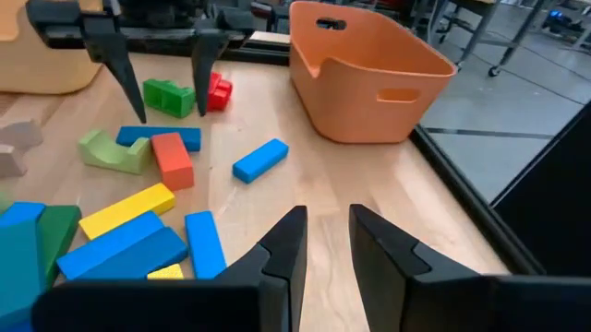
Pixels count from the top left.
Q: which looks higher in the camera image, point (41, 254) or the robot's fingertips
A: the robot's fingertips
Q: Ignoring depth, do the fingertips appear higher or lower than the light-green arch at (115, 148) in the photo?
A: lower
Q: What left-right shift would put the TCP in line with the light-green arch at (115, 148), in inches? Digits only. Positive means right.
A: -8.0
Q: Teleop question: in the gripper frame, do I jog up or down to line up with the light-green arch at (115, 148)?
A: down
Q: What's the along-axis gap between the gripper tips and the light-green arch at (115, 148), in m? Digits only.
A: 0.203
